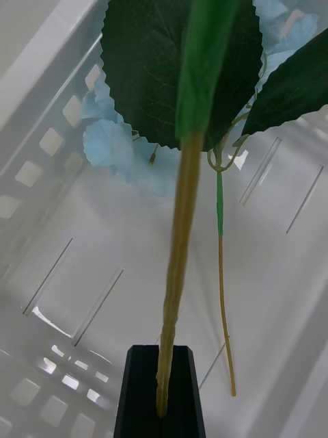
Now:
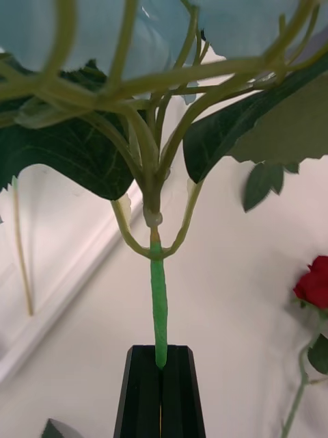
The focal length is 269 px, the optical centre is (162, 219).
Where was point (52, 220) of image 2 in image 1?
[265, 270]
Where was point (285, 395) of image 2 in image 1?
out of view
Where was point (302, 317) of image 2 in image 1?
out of view
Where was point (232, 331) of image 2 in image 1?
out of view
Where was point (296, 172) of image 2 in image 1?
out of view
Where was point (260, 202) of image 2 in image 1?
out of view
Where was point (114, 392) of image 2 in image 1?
out of view
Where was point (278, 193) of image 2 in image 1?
out of view
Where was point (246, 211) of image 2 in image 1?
out of view
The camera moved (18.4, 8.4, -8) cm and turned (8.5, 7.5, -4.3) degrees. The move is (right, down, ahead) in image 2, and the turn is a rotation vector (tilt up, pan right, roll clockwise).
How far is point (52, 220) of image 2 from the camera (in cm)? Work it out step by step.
Same point in image 1: (265, 270)
Lens distortion: small
Without the rotation = (265, 270) rotated by (-8.5, -7.5, 4.3) degrees = (224, 316)
Disparity in x = 224 − 52 = 172 px
Pixels from centre = 224 − 162 = 62 px
Depth = (focal length × move right − pixels from centre × move ahead) ÷ disparity = (269 × 18.4 − 62 × (-8)) ÷ 172 = (4949.6 − (-496)) ÷ 172 = 5445.6 ÷ 172 = 31.7 cm
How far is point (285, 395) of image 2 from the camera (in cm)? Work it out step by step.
Same point in image 1: out of view, so can't triangulate
Depth ≈ 32.8 cm
